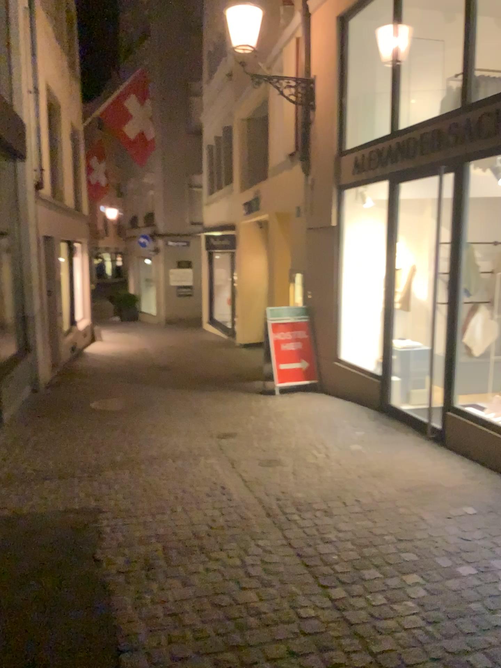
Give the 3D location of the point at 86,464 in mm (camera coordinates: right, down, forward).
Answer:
(-1336, 1127, 4586)

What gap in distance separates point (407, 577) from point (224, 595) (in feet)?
3.09

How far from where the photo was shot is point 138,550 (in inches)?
125

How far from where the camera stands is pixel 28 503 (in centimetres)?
384

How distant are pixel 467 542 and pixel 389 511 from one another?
563 mm

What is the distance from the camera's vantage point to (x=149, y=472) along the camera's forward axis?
174 inches

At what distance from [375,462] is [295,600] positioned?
2104mm

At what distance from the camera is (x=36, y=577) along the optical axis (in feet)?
9.50

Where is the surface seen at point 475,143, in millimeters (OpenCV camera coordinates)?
(1863, -1513, 4633)

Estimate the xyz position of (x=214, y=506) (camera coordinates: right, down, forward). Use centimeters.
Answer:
(-24, 121, 379)

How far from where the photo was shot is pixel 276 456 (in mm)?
4797

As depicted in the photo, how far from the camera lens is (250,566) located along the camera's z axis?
300 cm

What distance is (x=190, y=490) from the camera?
13.3 feet

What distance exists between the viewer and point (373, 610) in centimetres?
260

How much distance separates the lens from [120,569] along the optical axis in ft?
9.71
